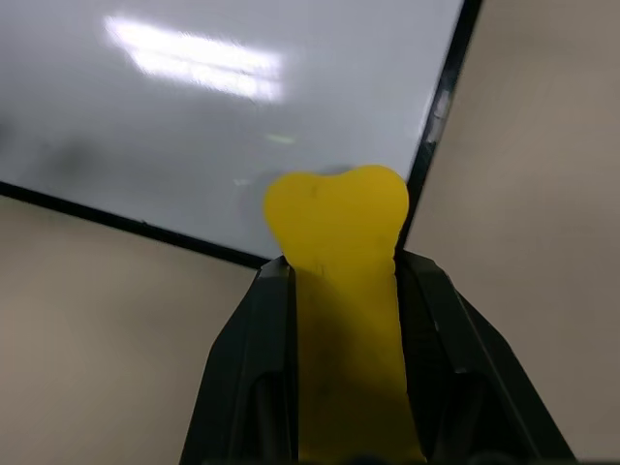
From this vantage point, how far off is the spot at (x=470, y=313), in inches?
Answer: 2.9 inches.
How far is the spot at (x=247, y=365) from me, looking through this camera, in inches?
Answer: 2.5 inches.
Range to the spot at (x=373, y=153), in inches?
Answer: 4.0 inches.
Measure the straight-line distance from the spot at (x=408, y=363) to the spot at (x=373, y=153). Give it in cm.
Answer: 5.3 centimetres.
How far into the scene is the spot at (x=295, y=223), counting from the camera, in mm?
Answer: 92 millimetres.
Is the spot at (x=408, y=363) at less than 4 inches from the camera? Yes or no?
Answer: Yes.
